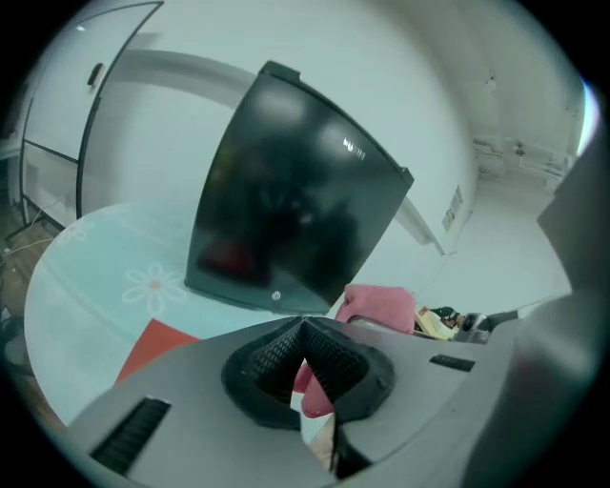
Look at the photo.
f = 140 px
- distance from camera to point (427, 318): 90.3 cm
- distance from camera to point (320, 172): 22.2 cm
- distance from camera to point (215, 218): 21.5 cm
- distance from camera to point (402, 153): 76.0 cm
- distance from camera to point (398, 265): 147.5 cm
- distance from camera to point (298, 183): 22.3 cm
